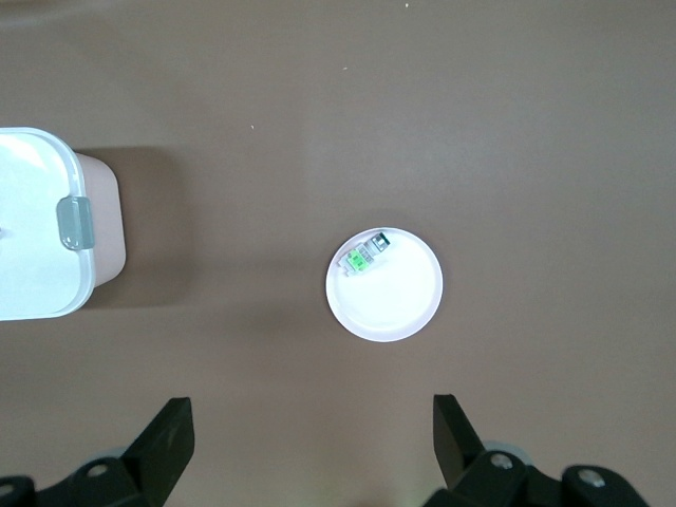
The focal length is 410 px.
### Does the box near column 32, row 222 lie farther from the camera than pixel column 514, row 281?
No

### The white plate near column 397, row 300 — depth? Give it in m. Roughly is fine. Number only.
0.66

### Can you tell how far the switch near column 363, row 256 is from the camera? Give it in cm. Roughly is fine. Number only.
63

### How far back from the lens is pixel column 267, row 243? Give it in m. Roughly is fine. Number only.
0.66

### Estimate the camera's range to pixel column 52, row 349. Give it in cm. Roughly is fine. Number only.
69

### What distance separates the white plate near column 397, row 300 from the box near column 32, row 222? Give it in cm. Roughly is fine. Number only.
51

